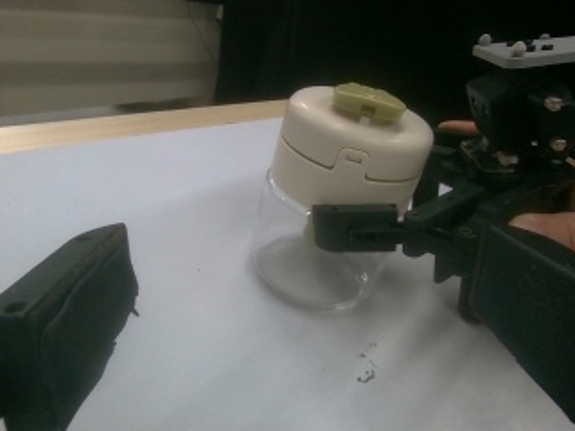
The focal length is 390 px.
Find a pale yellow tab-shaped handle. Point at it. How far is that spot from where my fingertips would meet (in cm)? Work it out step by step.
Where the fingertips would meet: at (297, 241), depth ≈ 11.4 cm
Pale yellow tab-shaped handle: at (360, 101), depth ≈ 17.5 cm
Ahead = object depth − fingertip depth = 17.5 − 11.4 = 6.1 cm
Right of the fingertips ≈ 3.4 cm
Down from the fingertips ≈ -5.9 cm
Distance = √(ahead² + right² + down²) = √(6.1² + 3.4² + (-5.9)²) = 9.1 cm
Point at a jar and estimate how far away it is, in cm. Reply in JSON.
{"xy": [354, 140], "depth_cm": 17.6}
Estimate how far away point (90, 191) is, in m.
0.298
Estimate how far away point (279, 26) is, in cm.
130.2
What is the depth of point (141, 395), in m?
0.174
